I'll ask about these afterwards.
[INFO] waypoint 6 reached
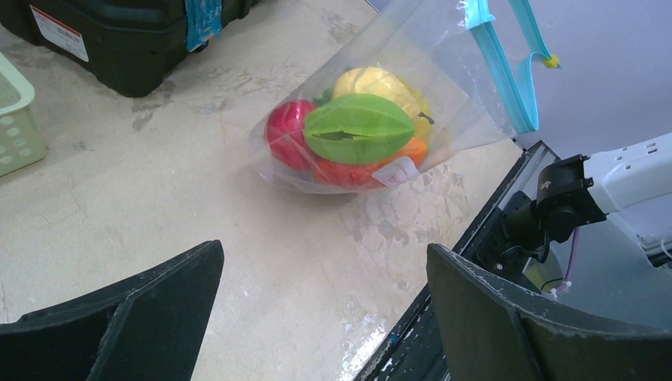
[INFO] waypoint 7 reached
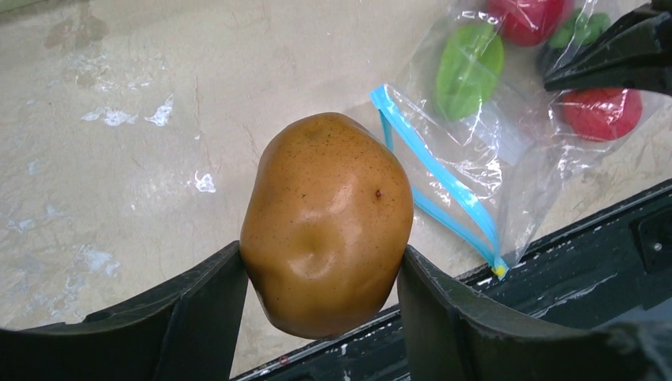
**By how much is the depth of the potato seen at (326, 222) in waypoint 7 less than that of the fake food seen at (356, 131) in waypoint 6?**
17.5 centimetres.

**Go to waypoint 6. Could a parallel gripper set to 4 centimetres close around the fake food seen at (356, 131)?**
No.

